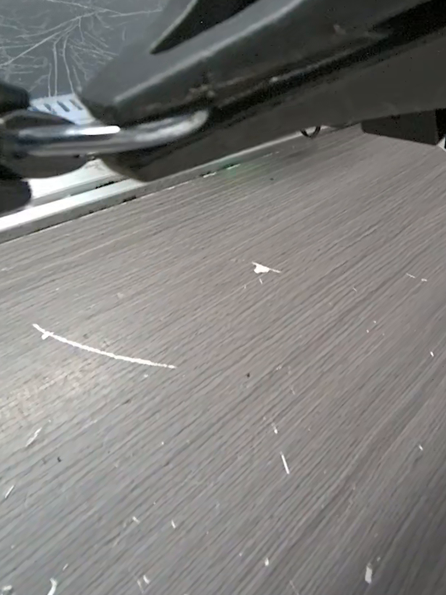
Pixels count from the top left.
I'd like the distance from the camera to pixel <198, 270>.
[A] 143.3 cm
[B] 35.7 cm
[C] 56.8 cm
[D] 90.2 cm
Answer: B
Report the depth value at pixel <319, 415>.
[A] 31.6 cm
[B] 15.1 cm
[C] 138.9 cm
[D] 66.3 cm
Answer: A
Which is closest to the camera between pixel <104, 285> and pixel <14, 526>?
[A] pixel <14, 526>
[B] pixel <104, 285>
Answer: A
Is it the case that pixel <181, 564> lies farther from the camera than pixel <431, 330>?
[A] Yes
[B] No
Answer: B
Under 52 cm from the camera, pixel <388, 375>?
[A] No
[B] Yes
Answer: B
